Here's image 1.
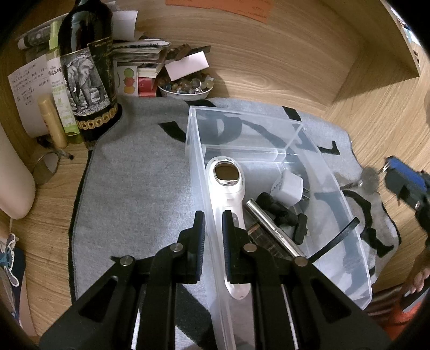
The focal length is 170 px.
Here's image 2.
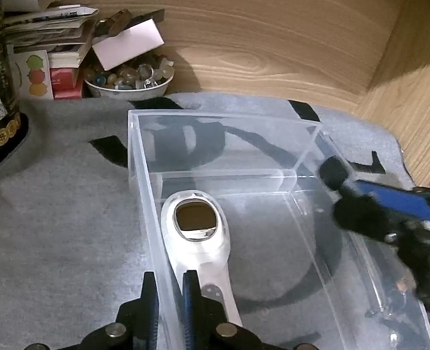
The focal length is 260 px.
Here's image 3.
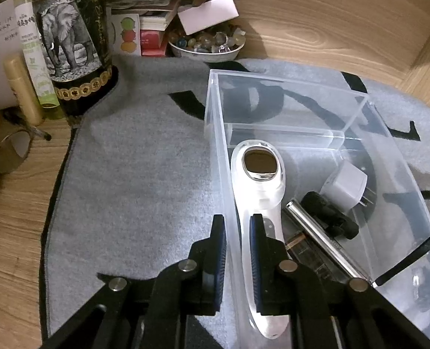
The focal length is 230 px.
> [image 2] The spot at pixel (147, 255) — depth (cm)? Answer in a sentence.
Looking through the camera, the spot at pixel (147, 255) is about 17.4 centimetres away.
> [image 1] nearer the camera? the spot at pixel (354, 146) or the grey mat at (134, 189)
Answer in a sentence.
Between the grey mat at (134, 189) and the spot at pixel (354, 146), the nearer to the camera turns out to be the grey mat at (134, 189).
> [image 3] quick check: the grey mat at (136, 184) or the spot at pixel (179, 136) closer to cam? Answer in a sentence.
Weighing the grey mat at (136, 184) against the spot at pixel (179, 136) for camera distance, the nearer is the grey mat at (136, 184).
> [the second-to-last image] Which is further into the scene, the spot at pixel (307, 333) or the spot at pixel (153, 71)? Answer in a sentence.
Comparing the spot at pixel (153, 71) and the spot at pixel (307, 333), the more distant object is the spot at pixel (153, 71).
